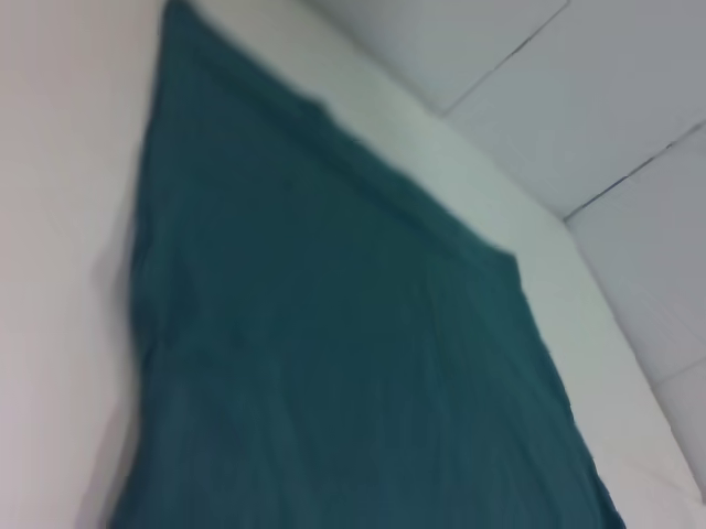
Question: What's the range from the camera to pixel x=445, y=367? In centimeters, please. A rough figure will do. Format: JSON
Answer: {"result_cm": 55}

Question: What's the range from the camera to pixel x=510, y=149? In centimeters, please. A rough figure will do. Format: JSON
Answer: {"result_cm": 114}

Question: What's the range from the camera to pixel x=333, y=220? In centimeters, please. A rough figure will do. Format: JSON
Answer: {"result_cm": 56}

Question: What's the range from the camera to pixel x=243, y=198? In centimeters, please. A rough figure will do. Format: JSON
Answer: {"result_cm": 48}

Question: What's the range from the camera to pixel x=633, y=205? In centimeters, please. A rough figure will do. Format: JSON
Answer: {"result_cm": 121}

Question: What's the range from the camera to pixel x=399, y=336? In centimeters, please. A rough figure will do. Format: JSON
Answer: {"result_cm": 53}

